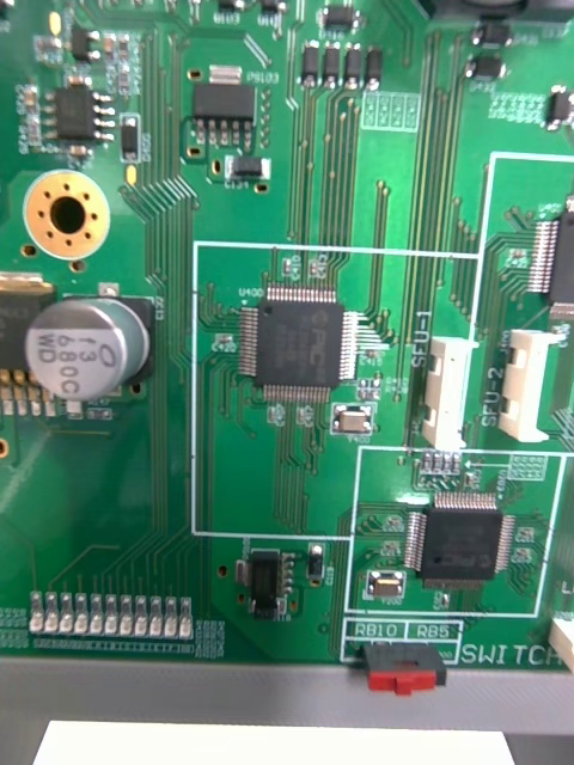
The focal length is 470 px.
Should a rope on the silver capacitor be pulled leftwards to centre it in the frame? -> no
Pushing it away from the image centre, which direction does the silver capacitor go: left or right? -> left
